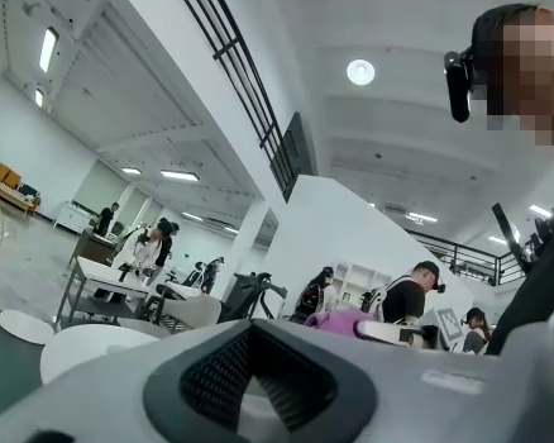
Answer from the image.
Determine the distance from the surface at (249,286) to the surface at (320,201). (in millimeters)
roughly 2495 mm
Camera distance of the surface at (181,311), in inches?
Estimated at 45.2 in.
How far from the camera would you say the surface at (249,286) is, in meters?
Close to 2.225 m.
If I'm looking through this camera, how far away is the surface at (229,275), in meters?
2.774 m or so.
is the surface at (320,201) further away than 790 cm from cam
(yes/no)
no
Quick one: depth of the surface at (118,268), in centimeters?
Roughly 153.4 cm.
